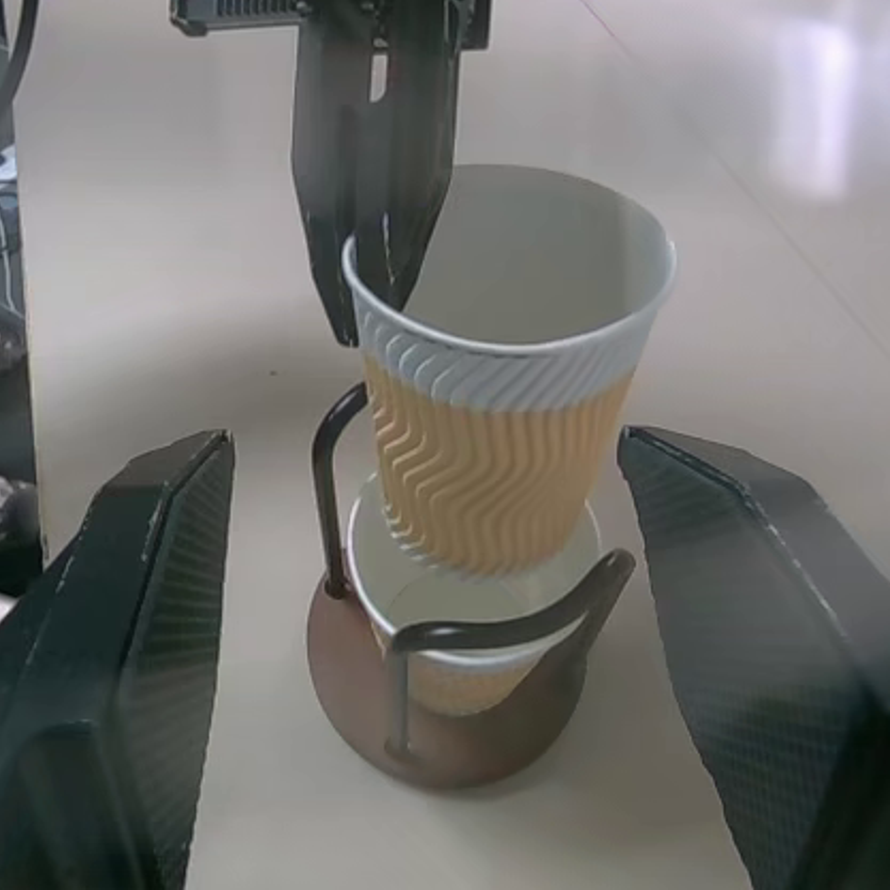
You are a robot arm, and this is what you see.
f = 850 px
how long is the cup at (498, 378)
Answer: Roughly 10.3cm
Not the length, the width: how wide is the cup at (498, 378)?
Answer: Roughly 6.4cm
